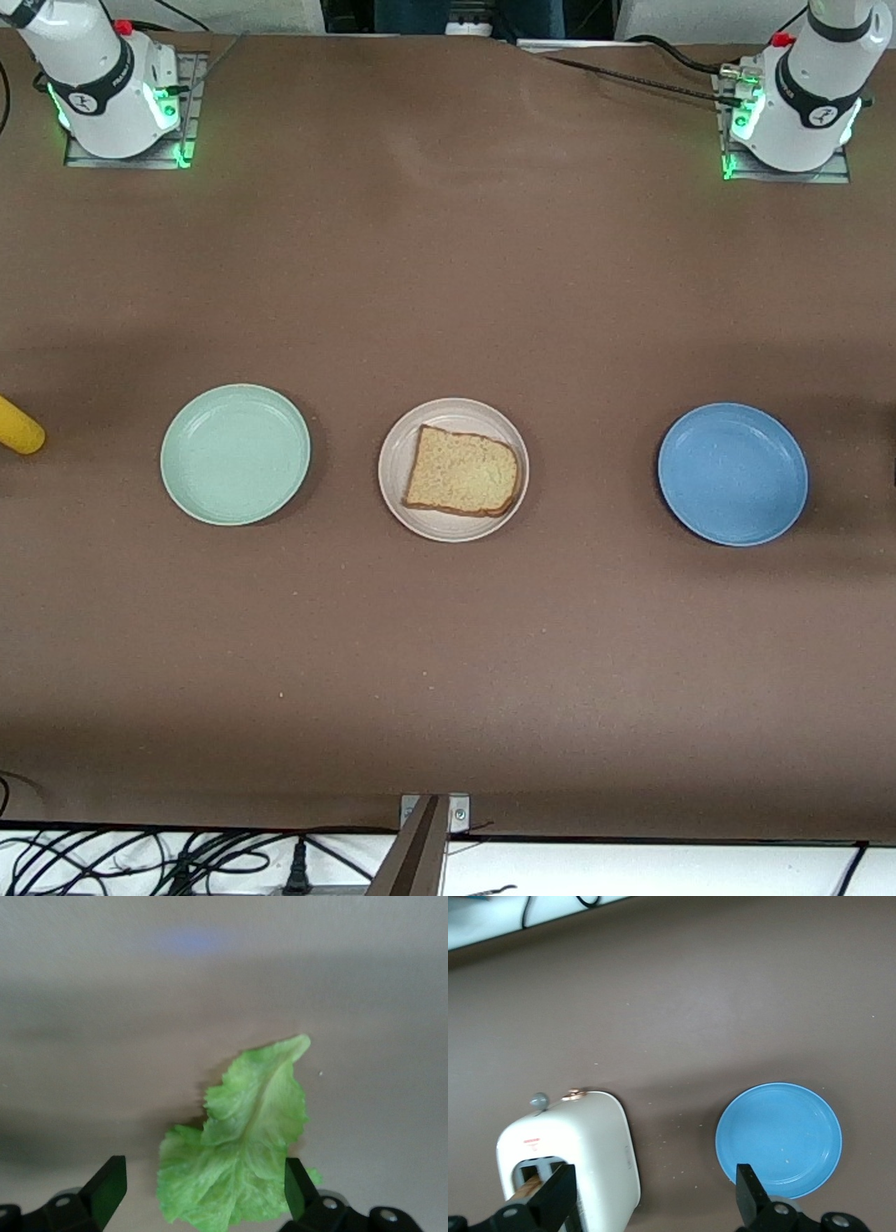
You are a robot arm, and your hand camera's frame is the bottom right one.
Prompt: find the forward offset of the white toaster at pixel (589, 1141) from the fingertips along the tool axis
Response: About 18.1 cm

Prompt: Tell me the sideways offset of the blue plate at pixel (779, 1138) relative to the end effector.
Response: 18.6 cm right

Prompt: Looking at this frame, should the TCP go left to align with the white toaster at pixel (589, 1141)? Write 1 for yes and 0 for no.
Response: 1

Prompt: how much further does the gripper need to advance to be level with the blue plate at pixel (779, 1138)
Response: About 28.3 cm

